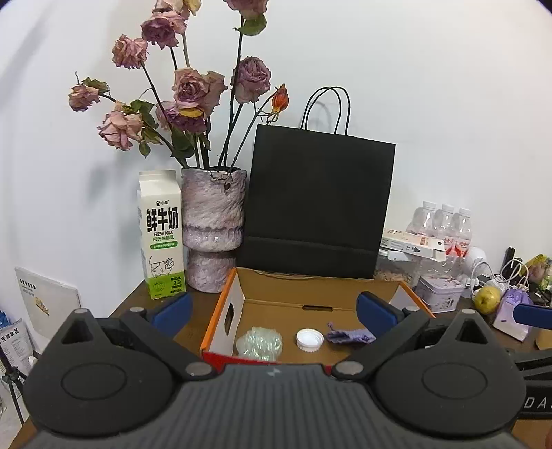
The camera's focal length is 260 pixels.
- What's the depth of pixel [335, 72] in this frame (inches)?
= 18.7
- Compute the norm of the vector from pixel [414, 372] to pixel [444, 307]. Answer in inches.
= 21.7
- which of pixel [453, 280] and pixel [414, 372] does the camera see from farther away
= pixel [453, 280]
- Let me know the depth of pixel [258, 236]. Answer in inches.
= 18.2
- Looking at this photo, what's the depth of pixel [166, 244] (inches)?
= 16.8
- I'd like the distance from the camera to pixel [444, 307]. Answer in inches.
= 18.3
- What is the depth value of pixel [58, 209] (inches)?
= 22.4
